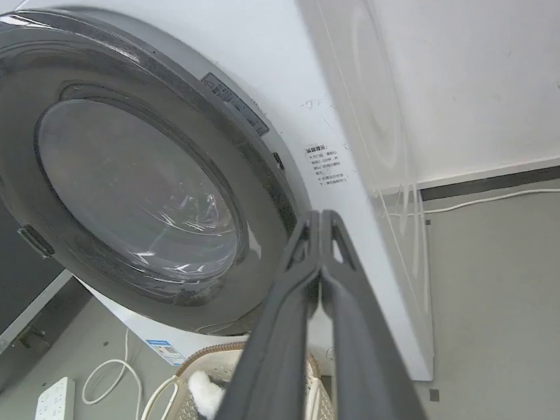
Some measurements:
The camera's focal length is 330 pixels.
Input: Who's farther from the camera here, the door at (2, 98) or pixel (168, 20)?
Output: My answer is the door at (2, 98).
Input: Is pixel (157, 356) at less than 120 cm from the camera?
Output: Yes.
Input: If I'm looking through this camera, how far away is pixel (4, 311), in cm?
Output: The camera is 107.3 cm from pixel (4, 311).
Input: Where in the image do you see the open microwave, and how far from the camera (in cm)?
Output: I can't find the open microwave in this picture.
